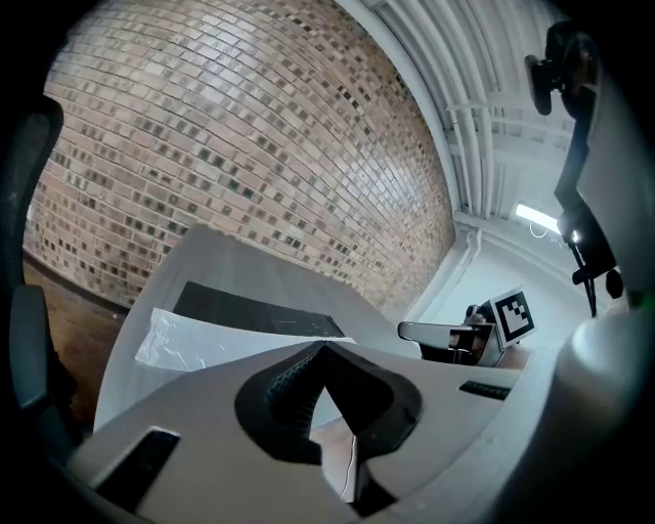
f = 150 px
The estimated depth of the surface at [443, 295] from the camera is 2.395m.
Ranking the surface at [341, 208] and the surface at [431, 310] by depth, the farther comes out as the surface at [431, 310].
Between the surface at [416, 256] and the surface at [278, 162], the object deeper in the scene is the surface at [416, 256].
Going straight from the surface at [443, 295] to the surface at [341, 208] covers 2.666m.
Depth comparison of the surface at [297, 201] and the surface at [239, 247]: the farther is the surface at [297, 201].
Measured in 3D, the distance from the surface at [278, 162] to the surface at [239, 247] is 0.455m.
